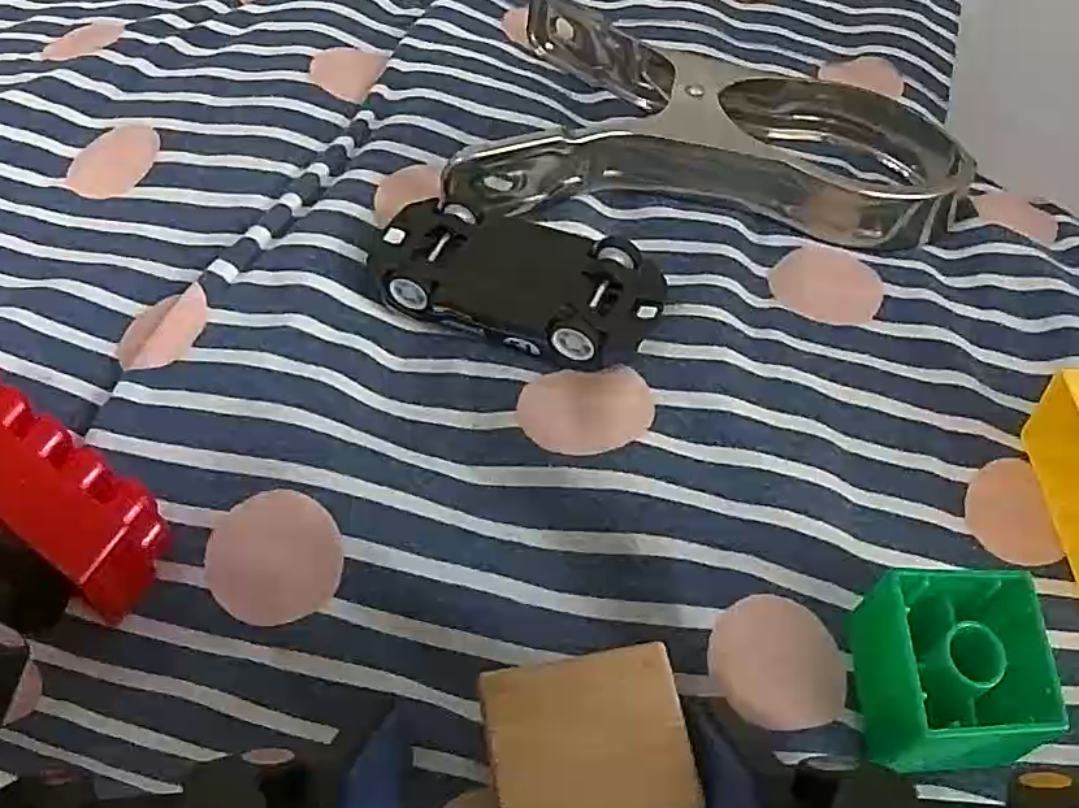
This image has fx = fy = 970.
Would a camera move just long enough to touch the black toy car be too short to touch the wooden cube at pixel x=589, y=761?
no
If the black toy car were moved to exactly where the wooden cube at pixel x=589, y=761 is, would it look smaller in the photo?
no
